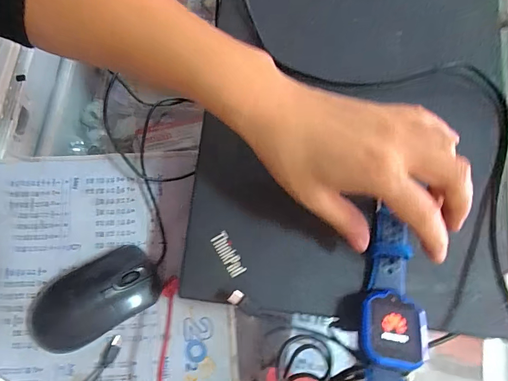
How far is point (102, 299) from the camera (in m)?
0.280
